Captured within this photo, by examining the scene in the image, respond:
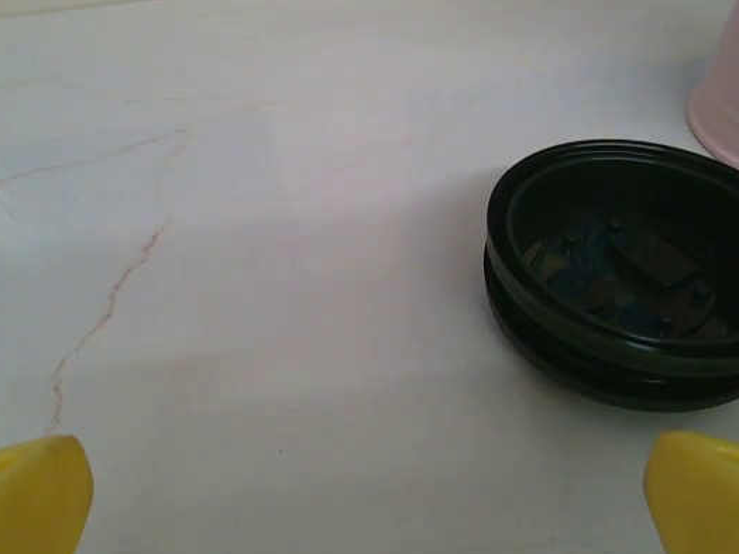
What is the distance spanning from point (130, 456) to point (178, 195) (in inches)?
4.53

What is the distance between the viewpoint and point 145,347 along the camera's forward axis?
0.189 metres

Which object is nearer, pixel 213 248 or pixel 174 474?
pixel 174 474

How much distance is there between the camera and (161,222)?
0.227 meters

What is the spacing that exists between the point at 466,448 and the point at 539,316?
45mm

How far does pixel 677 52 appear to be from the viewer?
28.2cm

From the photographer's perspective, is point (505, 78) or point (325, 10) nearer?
point (505, 78)

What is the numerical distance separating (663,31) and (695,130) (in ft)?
0.311

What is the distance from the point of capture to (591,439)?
0.526 ft

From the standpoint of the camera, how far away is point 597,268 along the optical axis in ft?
0.555

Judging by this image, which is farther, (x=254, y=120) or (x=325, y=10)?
(x=325, y=10)

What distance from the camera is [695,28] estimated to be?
0.295 m

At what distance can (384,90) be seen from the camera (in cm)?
27.8

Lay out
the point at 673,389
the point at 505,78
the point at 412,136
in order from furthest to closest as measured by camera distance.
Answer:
the point at 505,78
the point at 412,136
the point at 673,389

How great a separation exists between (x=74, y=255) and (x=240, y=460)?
0.116m

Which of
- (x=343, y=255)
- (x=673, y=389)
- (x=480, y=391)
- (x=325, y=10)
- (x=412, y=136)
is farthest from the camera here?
(x=325, y=10)

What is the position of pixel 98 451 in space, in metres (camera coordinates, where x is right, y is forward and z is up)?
(-0.082, 0.166, -0.053)

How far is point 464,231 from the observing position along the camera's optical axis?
0.699ft

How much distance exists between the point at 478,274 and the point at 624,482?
80 mm

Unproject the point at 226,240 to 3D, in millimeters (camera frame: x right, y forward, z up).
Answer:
(-57, 218, 15)

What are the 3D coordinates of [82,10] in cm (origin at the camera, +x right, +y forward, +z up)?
(-19.7, 36.6, 18.3)

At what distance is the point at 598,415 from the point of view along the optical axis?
0.165m
